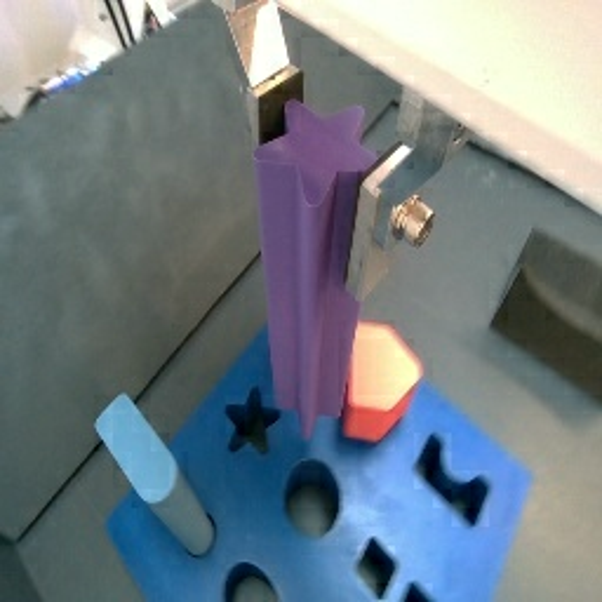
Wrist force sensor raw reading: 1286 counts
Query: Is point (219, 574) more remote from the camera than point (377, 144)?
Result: No.
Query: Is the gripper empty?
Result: No, it isn't.
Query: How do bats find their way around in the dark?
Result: Many bats make high-pitched calls and listen for the echoes.
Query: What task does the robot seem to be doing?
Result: It seems to be fitting shaped blocks into the matching holes of a board.
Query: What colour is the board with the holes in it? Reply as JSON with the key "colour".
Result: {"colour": "blue"}
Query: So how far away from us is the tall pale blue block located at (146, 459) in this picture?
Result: Approx. 0.185m.
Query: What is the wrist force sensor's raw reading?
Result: 1286 counts
